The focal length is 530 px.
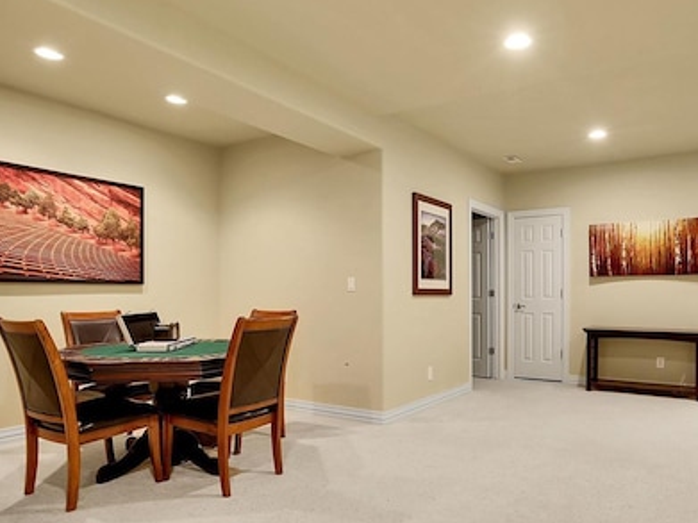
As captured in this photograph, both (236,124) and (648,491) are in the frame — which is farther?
(236,124)

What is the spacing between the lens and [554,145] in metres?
5.10

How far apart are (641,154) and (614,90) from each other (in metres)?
1.99

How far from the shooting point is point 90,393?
3285mm

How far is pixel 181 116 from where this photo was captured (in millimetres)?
4464

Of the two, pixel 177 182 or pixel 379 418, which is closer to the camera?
pixel 379 418

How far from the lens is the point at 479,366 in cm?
633

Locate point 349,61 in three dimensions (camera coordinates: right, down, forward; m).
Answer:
(0.01, -1.20, 3.32)

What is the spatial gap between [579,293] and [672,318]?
37.9 inches

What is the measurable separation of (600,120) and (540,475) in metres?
3.01

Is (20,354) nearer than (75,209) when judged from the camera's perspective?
Yes

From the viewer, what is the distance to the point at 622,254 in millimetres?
5503

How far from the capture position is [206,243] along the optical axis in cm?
519

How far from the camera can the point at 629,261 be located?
5460mm

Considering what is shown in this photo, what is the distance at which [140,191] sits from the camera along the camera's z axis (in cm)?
463

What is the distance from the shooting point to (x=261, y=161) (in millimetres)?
5053

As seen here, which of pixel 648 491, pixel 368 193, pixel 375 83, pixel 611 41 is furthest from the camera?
pixel 368 193

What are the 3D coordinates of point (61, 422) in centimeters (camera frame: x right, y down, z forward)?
(-133, 76, 251)

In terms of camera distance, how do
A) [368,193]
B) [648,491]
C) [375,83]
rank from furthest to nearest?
[368,193] → [375,83] → [648,491]

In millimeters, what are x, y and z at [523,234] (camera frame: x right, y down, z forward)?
(2101, -305, 6191)

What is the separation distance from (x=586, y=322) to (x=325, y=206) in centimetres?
328

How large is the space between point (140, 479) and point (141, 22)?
7.65ft

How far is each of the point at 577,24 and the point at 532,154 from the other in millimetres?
2751
